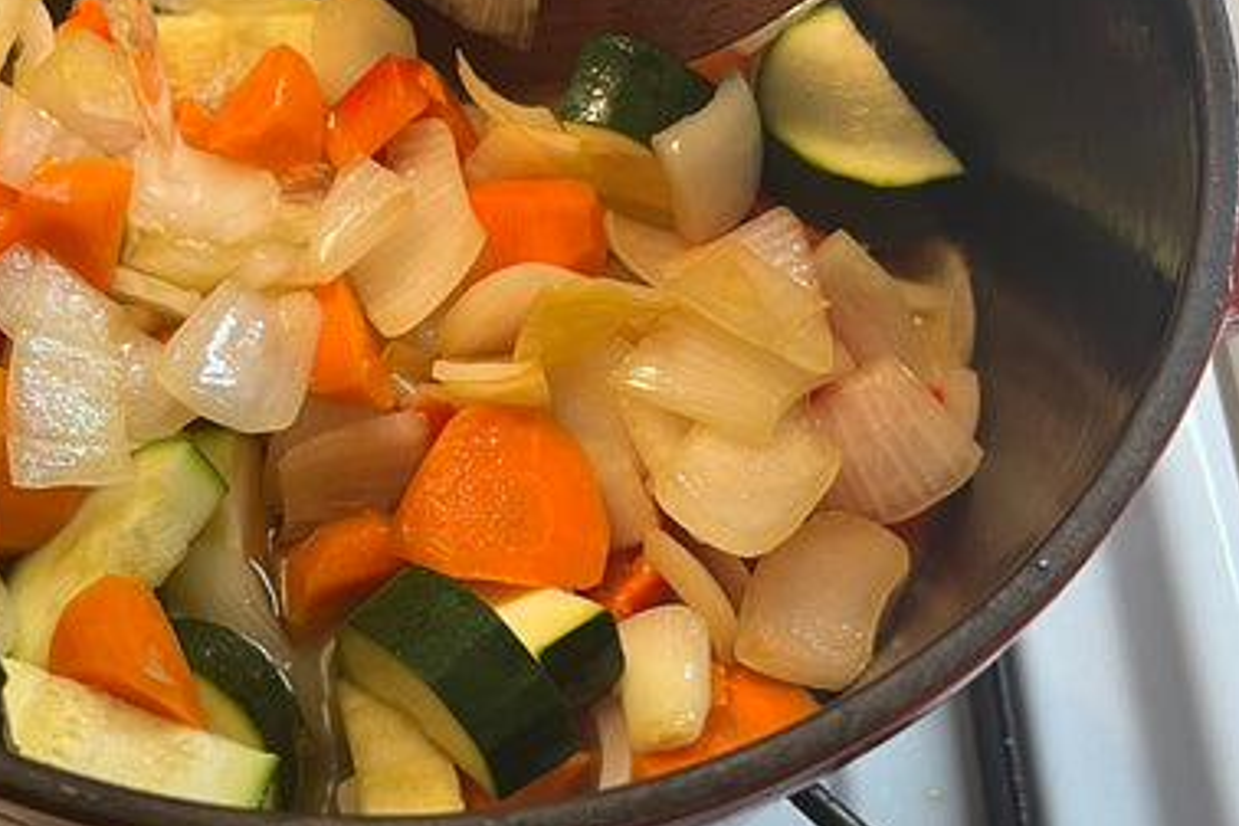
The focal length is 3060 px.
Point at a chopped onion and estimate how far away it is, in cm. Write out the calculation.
Pixel: (421, 234)
Edge pixels: (391, 339), (444, 126)
Size in pixels = sqrt((444 - 391)^2 + (339 - 126)^2) = 219 px
Real size: about 3.6 cm
Depth = focal length * real size / size in pixels = 3060 * 3.6 / 219 = 50.3 cm
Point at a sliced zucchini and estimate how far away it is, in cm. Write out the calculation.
Pixel: (126, 742)
Edge pixels: (4, 699), (267, 791)
Size in pixels = sqrt((267 - 4)^2 + (791 - 699)^2) = 279 px
Real size: about 4.0 cm
Depth = focal length * real size / size in pixels = 3060 * 4.0 / 279 = 43.9 cm
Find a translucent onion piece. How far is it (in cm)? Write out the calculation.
Pixel: (60, 372)
Edge pixels: (27, 250), (86, 483)
Size in pixels = sqrt((86 - 27)^2 + (483 - 250)^2) = 240 px
Real size: about 3.8 cm
Depth = focal length * real size / size in pixels = 3060 * 3.8 / 240 = 48.5 cm
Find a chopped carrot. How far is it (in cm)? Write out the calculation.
Pixel: (506, 503)
Edge pixels: (414, 476), (608, 532)
Size in pixels = sqrt((608 - 414)^2 + (532 - 476)^2) = 202 px
Real size: about 3.1 cm
Depth = focal length * real size / size in pixels = 3060 * 3.1 / 202 = 47.0 cm
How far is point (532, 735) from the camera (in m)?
0.442
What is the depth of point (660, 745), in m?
0.465
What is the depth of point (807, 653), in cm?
47.3
